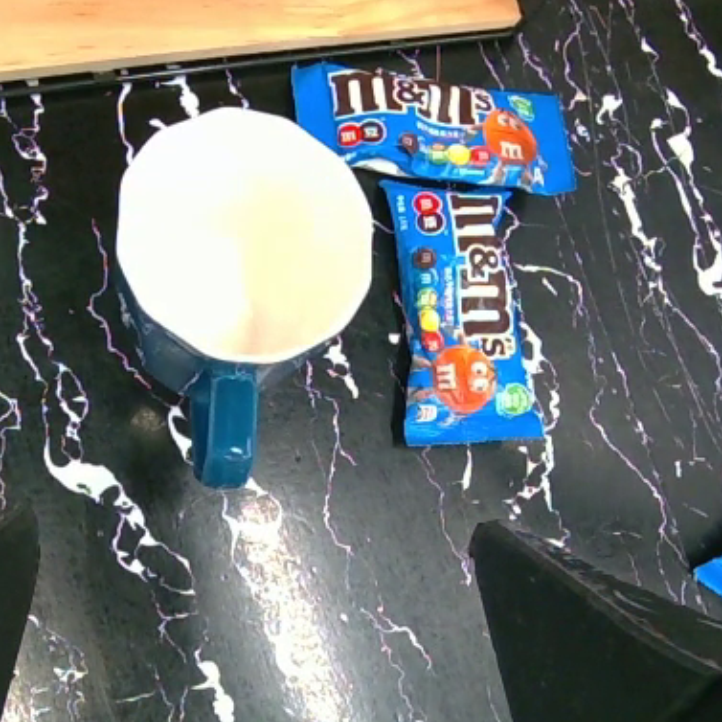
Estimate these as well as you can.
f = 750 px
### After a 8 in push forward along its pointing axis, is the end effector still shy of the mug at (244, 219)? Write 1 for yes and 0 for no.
0

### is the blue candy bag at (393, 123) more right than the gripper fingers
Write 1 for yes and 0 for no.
1

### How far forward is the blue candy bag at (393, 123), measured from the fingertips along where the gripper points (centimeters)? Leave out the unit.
25.5

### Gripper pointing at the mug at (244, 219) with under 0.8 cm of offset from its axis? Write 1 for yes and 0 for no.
0

